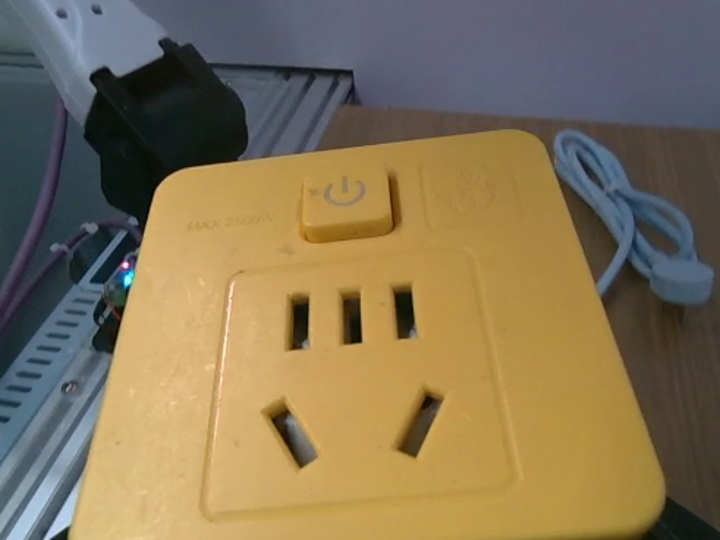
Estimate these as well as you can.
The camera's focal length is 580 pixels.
### Nearer to camera: the surface at [118, 421], or the surface at [31, 288]?
The surface at [118, 421].

### Nearer to camera: the surface at [12, 527], or the surface at [226, 393]?
The surface at [226, 393].

### Let me know the depth of the surface at [182, 236]. Round it.
Roughly 0.08 m.

### Guess how far the surface at [396, 195] is from the lens. Round it.
Roughly 0.08 m.

